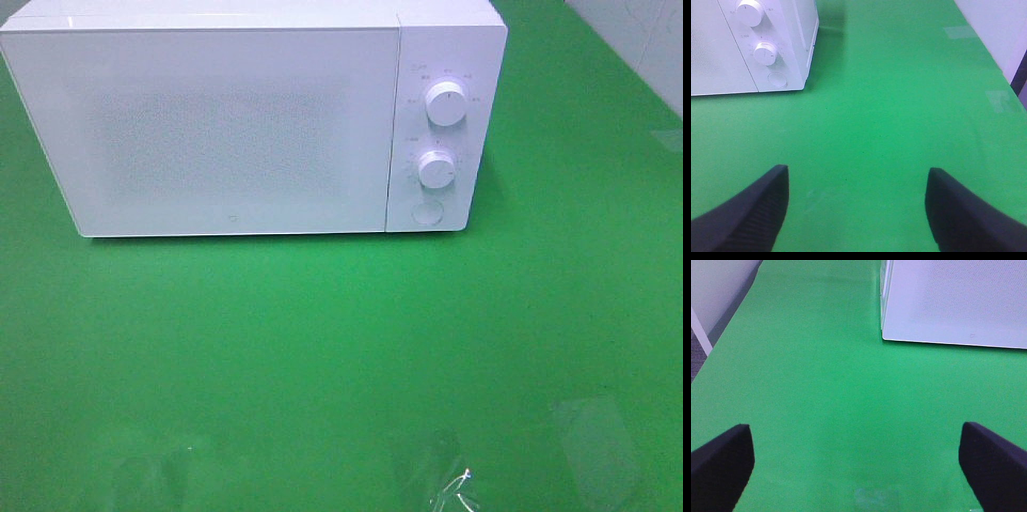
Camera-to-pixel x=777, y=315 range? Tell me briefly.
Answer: Its depth is about 496 mm.
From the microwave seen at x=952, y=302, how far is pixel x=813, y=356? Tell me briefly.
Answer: The distance is about 196 mm.
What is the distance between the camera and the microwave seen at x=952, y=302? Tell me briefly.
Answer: Somewhere near 411 mm.
